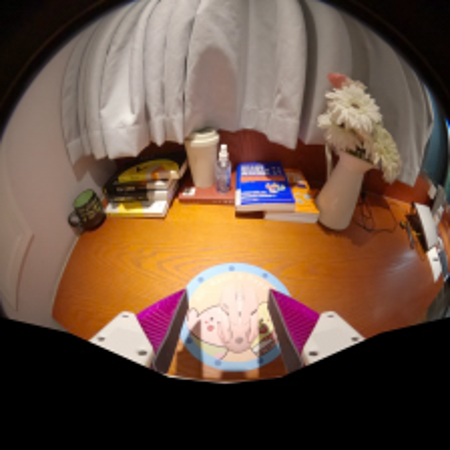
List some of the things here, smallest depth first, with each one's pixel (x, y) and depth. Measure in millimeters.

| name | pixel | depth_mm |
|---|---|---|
| round cartoon placemat | [262, 352] | 234 |
| white flower | [338, 137] | 257 |
| white flower vase | [336, 201] | 375 |
| dark green mug | [89, 213] | 378 |
| clear spray bottle | [223, 163] | 415 |
| yellow book | [306, 209] | 419 |
| black cable | [368, 223] | 430 |
| yellow book | [143, 207] | 443 |
| yellow book | [171, 165] | 457 |
| blue book | [260, 185] | 458 |
| red book | [187, 193] | 482 |

